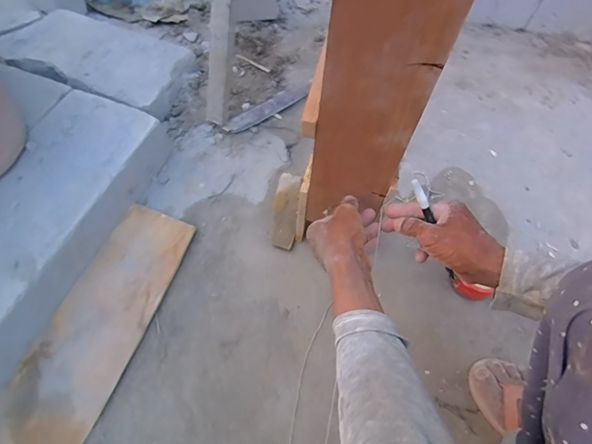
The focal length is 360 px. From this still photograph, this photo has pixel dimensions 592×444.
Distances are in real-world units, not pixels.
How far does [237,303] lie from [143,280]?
0.533 ft

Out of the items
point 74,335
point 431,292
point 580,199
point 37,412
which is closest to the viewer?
point 37,412

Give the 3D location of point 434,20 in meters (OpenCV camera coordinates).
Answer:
(0.108, -0.157, 0.284)

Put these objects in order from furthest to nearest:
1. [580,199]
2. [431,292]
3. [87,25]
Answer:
[87,25] → [580,199] → [431,292]

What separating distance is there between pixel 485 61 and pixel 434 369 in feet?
2.734

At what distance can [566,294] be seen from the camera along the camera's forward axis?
10.29 inches

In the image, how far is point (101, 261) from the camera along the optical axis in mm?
638

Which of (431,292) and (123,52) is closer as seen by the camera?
(431,292)

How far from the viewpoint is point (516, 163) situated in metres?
0.803

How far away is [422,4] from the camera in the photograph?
27.5 centimetres

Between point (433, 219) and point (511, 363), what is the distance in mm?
314

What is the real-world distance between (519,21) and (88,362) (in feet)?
4.377

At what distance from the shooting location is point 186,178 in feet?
2.434

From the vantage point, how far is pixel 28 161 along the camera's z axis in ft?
2.042

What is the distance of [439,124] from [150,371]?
0.773 m

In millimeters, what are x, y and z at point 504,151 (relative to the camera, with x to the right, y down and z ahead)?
(473, -158, 823)

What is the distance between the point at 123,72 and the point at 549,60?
43.64 inches

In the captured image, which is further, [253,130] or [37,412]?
[253,130]

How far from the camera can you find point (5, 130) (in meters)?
0.582

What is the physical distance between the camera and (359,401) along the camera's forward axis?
0.940ft

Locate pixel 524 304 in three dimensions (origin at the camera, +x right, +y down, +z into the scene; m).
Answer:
(0.249, 0.090, 0.397)

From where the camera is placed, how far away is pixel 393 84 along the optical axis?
343 millimetres

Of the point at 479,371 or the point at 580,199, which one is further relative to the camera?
the point at 580,199
